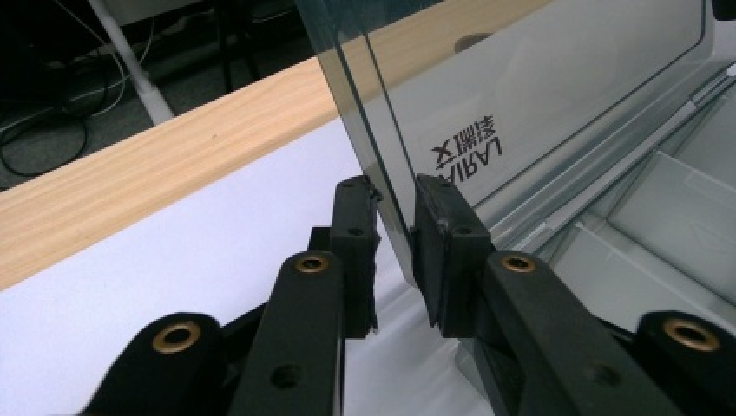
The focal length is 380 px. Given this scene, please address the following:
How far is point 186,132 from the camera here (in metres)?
0.25

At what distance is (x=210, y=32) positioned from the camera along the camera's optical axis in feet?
5.47

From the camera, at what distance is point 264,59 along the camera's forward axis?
5.001 ft

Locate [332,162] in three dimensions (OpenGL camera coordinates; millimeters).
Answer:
(-19, 24, -198)

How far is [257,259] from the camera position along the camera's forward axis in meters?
0.16

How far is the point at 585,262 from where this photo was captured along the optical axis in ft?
0.35

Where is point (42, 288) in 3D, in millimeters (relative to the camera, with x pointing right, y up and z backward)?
(-138, -34, -159)

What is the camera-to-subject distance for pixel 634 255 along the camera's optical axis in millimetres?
153

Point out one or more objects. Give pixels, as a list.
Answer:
- lid [540,104]

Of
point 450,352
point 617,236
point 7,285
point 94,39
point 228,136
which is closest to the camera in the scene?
point 450,352

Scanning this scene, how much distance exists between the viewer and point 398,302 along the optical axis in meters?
0.15

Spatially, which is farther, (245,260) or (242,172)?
(242,172)

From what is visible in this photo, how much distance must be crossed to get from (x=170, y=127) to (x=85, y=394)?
0.581 feet

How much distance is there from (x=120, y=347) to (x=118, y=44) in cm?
139.7

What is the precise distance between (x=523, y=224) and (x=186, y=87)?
154.8 cm

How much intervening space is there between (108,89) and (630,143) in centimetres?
170.1

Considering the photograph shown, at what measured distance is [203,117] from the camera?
261 mm

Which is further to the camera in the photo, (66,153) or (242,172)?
(66,153)
